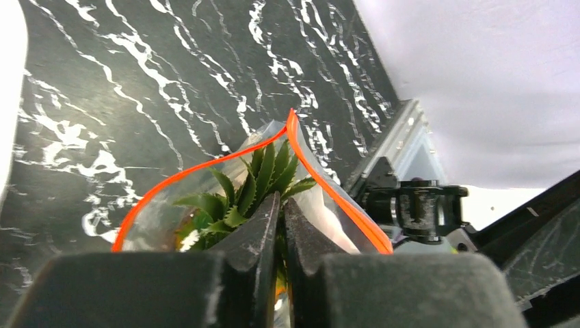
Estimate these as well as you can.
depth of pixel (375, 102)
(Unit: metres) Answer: 0.548
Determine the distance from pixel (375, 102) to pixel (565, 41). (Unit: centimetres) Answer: 28.0
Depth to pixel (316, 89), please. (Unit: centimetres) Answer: 44.7
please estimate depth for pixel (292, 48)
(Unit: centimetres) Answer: 42.1
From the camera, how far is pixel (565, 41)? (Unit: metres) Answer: 0.433
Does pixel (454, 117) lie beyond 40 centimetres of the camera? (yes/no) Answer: yes
